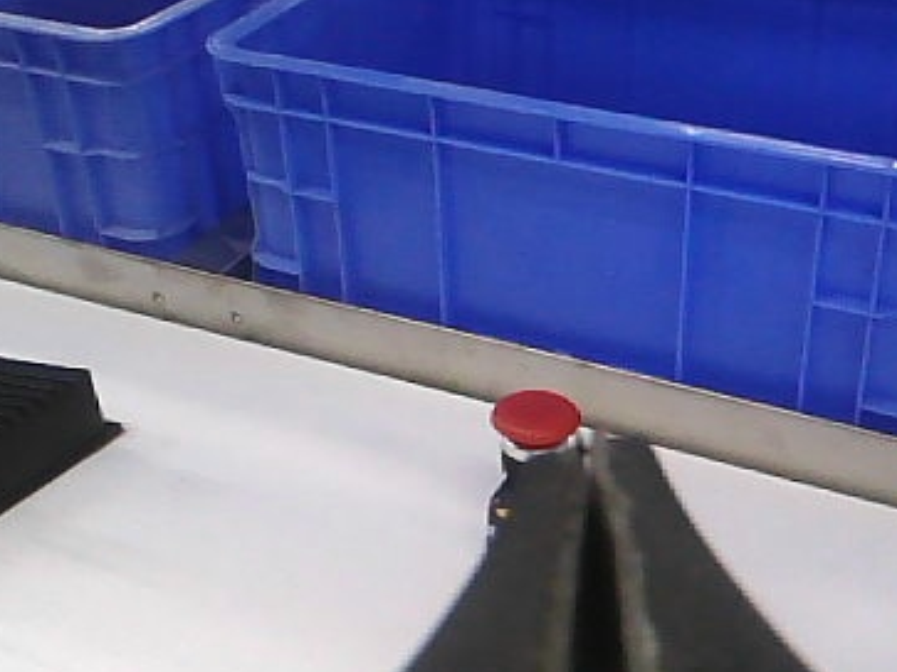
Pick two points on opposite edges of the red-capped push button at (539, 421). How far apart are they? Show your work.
Actual size ≈ 3.7 cm
Edge pixels: (492, 421), (579, 421)
Apparent size = 579 − 492 = 87 px
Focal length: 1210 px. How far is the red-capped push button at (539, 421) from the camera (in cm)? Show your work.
Depth = focal length × actual size / apparent size = 1210 × 3.7 / 87 = 51.5 cm
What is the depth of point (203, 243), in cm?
76.6
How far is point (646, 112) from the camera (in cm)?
91.9
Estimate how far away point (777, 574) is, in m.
0.55
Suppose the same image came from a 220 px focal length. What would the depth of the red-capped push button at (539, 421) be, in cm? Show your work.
Depth = focal length × actual size / apparent size = 220 × 3.7 / 87 = 9.4 cm
